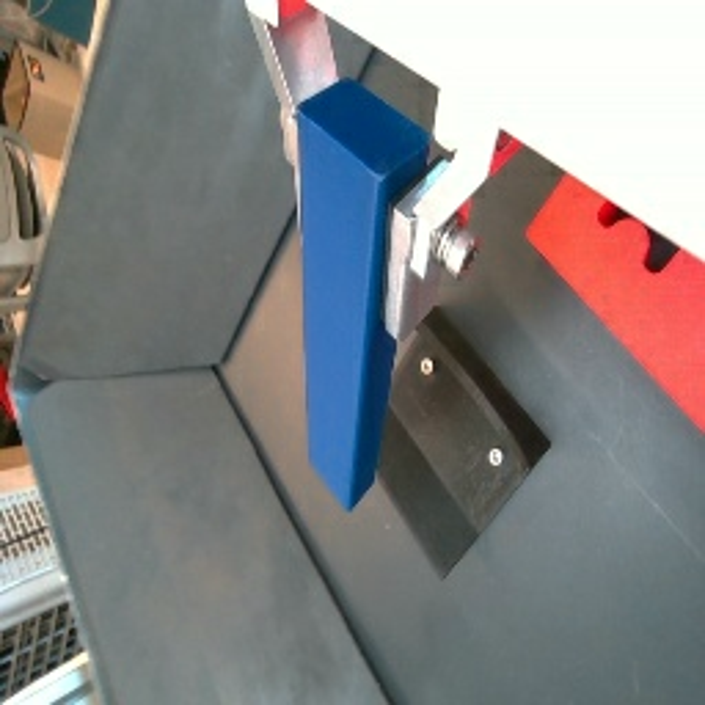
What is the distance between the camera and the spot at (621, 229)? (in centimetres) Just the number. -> 24.6
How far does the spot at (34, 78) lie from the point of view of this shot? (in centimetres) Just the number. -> 199.1
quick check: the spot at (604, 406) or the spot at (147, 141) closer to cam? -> spot at (604, 406)
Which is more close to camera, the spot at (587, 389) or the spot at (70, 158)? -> spot at (587, 389)
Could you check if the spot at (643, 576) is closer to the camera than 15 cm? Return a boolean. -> False
